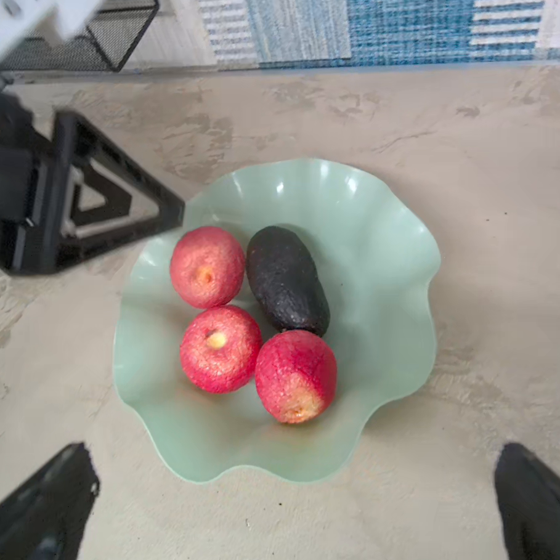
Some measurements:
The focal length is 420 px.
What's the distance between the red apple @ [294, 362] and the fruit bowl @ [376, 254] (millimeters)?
107 millimeters or so.

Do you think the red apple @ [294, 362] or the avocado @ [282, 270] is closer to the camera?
Should be the red apple.

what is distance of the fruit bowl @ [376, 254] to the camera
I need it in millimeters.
The camera is 320 millimeters from the fruit bowl @ [376, 254].

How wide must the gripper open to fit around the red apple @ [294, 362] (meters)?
Best guess: 0.051 meters.

